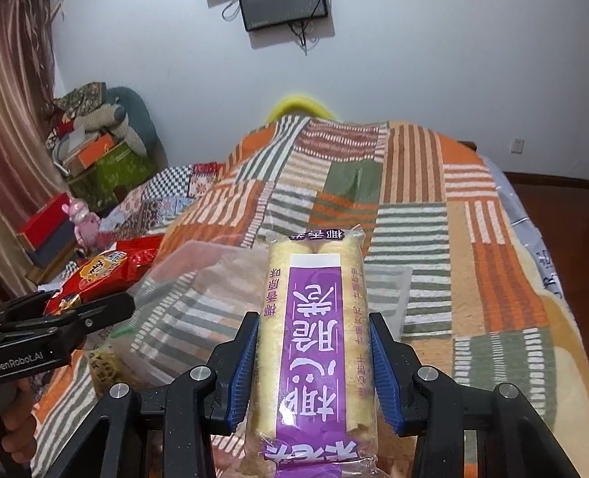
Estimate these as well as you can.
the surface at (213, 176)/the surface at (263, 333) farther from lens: The surface at (213, 176)
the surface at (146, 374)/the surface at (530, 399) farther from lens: The surface at (146, 374)
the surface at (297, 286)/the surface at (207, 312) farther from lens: The surface at (207, 312)
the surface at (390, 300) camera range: 20.1 centimeters
